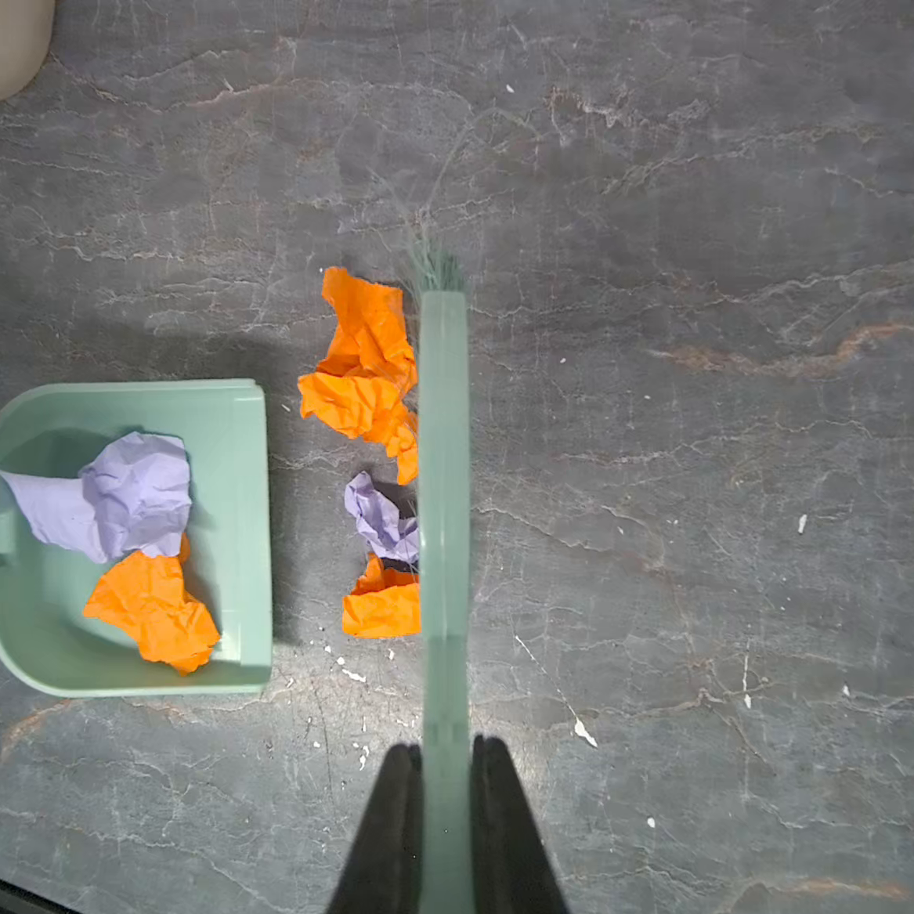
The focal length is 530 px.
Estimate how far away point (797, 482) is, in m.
0.27
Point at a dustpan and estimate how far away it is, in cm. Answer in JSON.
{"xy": [65, 651], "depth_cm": 26.8}
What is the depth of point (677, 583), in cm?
27.2
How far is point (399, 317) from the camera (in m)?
0.27
